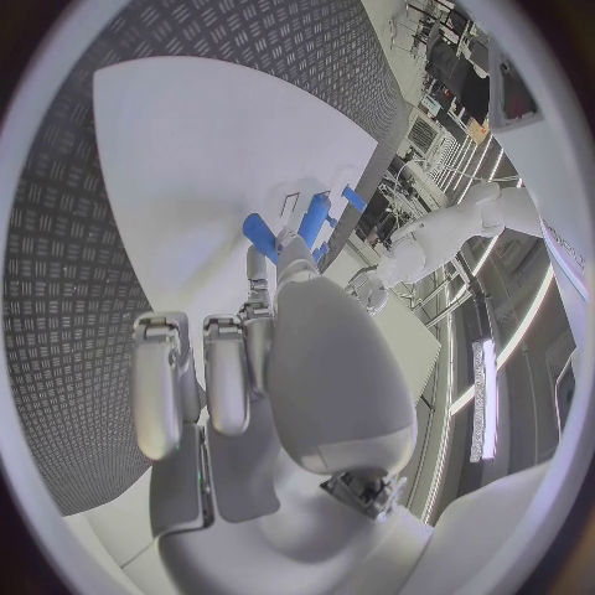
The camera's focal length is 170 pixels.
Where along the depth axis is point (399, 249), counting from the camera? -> 34.1cm.
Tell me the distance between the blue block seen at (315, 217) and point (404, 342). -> 128.8cm.
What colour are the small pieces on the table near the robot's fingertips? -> Blue
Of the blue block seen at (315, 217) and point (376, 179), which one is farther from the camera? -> Point (376, 179).
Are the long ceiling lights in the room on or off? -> The lights are on.
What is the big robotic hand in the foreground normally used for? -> Grasping and handling objects
